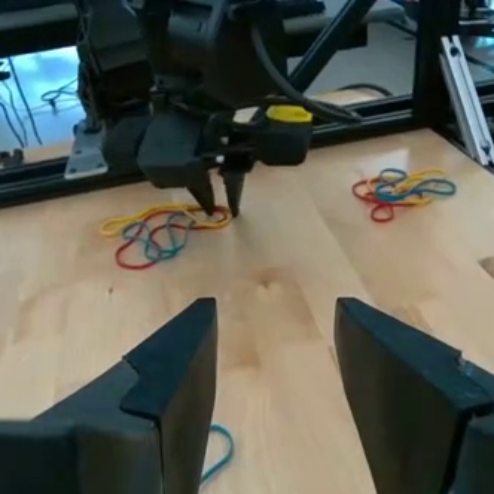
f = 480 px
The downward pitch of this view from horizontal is 36°.
